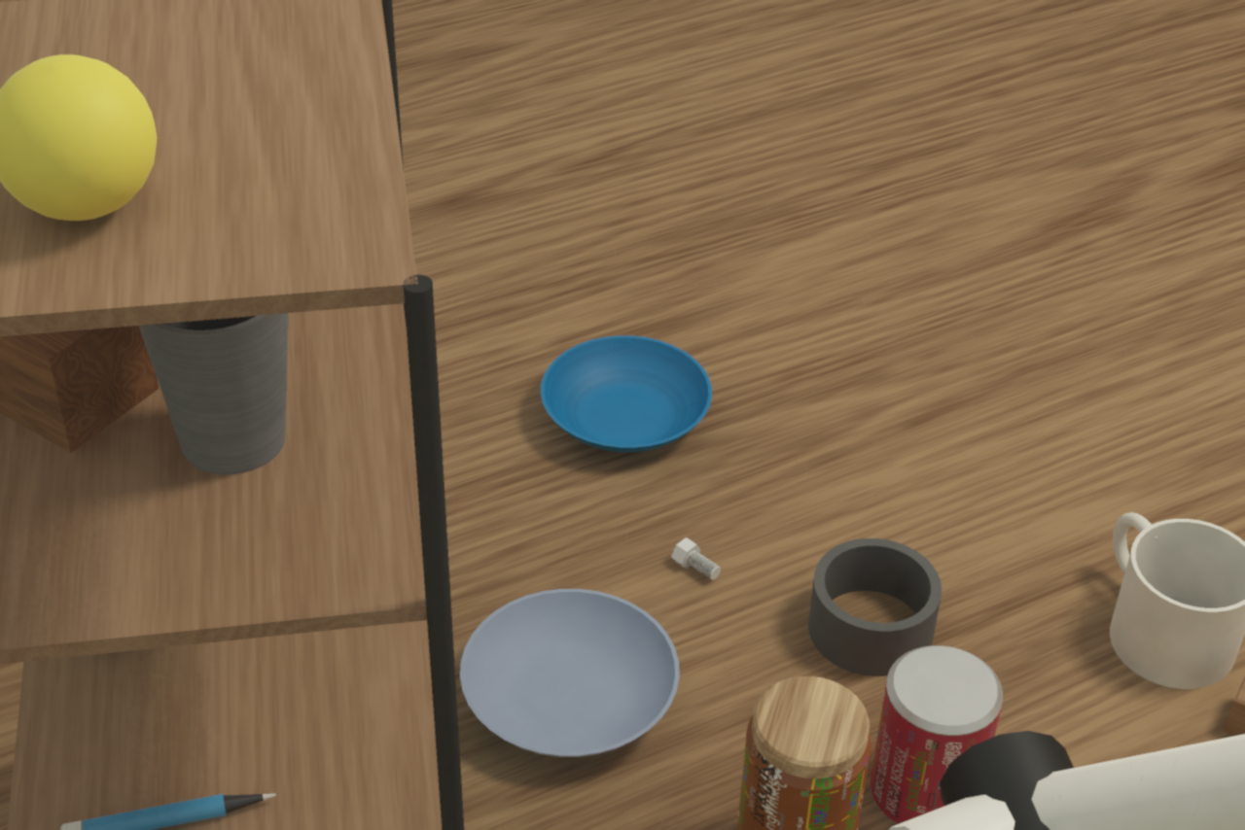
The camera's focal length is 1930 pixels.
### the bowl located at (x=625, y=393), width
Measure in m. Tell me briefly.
Somewhere near 0.14 meters.

